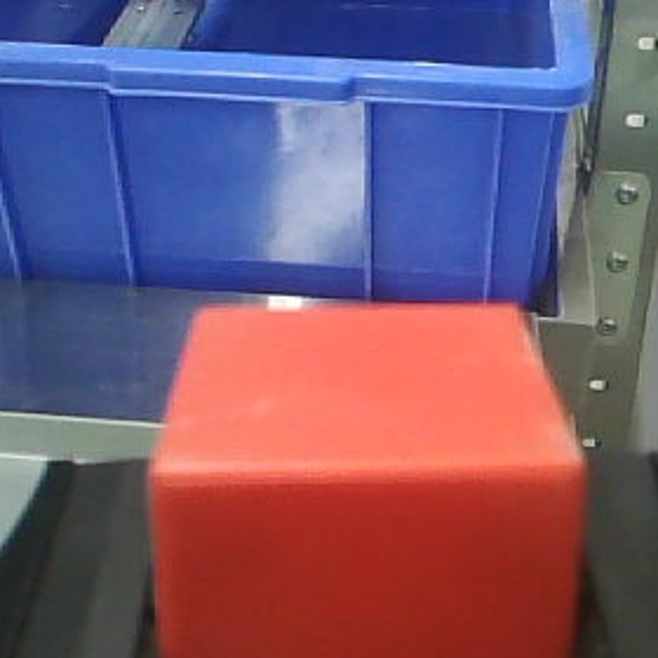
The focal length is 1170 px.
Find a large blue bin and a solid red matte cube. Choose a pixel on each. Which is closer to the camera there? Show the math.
Large blue bin: at (351, 135), depth: about 58.9 cm
Solid red matte cube: at (367, 471), depth: about 8.3 cm
Comparison: 8.3 < 58.9
Closer: solid red matte cube
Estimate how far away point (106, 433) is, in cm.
50.5
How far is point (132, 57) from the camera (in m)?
0.578
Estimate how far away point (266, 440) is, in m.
0.086
